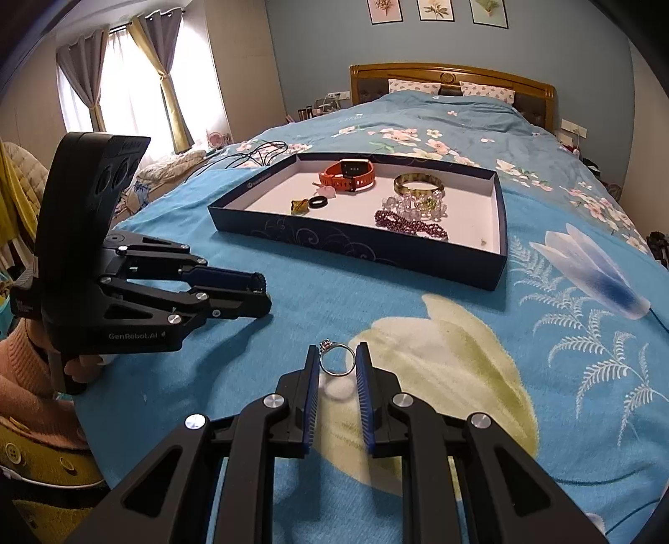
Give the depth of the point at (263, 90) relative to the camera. Its depth is about 207.2cm.
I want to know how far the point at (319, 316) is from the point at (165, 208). I'd say 41.4cm.
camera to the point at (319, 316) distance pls Estimated at 16.8cm.
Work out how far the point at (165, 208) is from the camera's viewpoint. It's about 38.6cm away.
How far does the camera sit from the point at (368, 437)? I'd say 7.0cm.
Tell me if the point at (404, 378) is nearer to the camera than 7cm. No.
